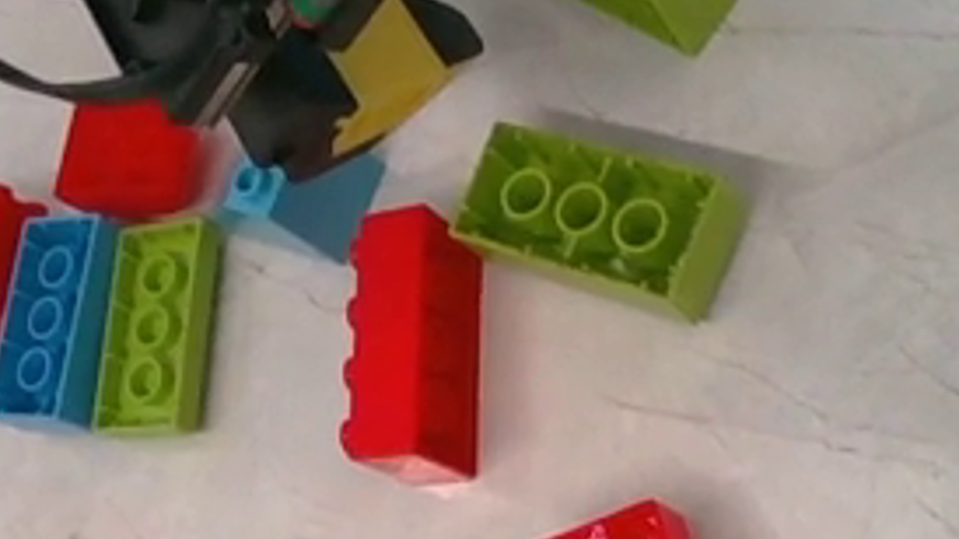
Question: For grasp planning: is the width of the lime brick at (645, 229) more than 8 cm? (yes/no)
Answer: no

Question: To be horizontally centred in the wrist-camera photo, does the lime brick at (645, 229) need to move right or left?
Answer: left

